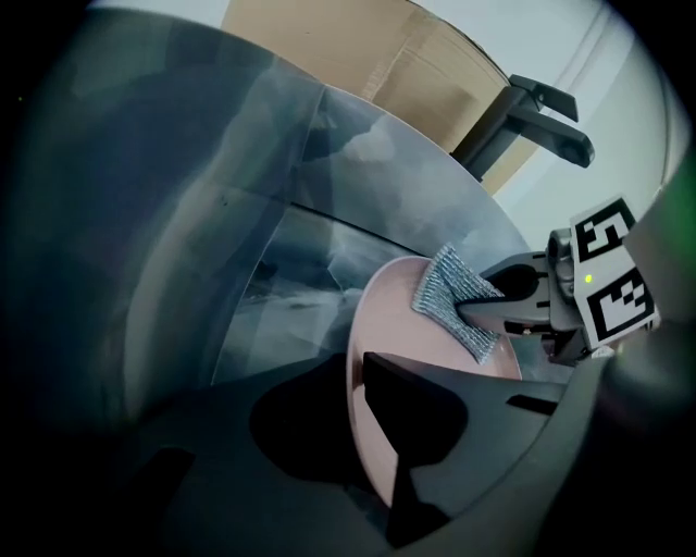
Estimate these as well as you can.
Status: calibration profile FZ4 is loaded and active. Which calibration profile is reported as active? FZ4
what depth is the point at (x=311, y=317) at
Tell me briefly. That's 11.5 cm.
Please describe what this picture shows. The picture shows robotic grippers above a reflective surface, with one holding a pink plate and another pressing a textured scrubbing pad against it.
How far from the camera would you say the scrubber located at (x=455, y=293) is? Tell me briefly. 16.1 cm, roughly.
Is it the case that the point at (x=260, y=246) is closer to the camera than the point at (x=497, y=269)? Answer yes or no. yes
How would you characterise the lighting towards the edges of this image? Dark, with heavy vignetting
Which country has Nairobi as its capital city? Nairobi is the capital city of Kenya.
